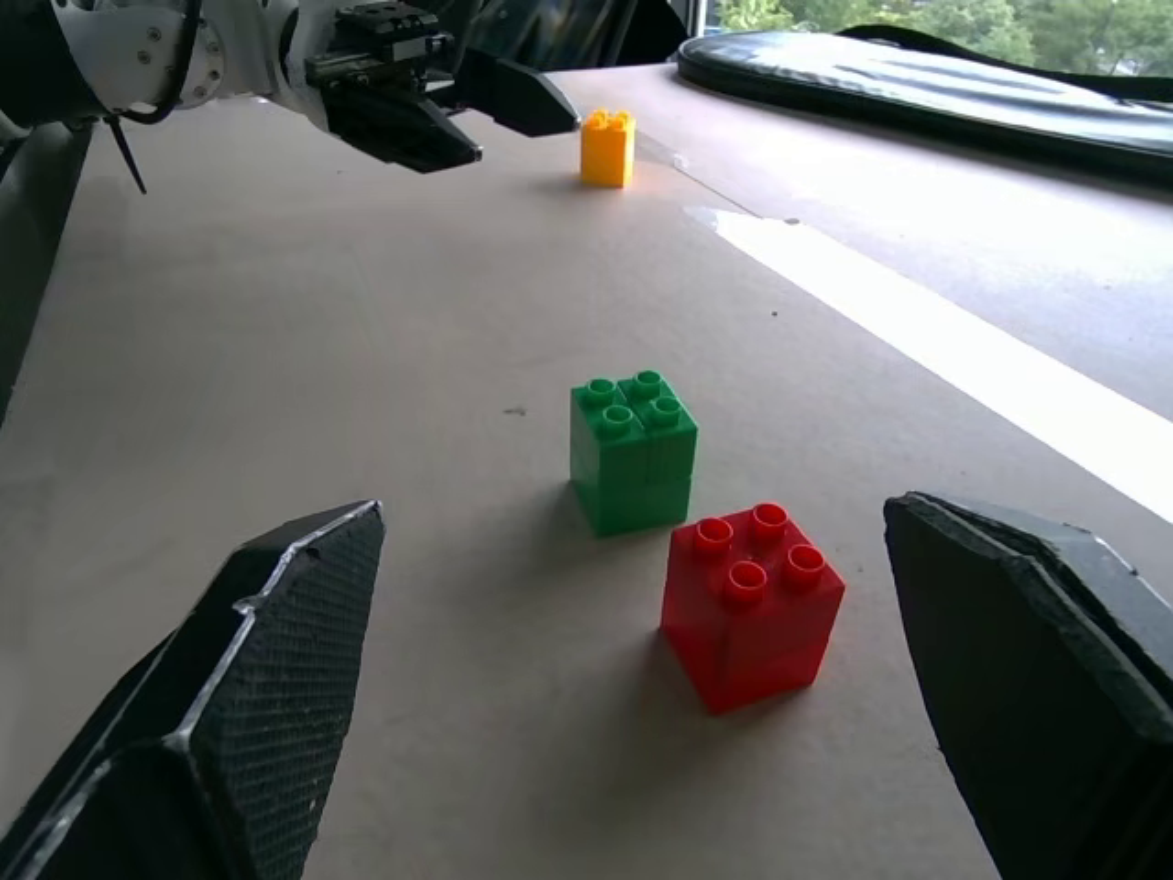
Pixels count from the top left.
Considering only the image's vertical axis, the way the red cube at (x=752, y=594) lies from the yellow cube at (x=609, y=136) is down.
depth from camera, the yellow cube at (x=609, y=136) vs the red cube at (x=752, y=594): farther
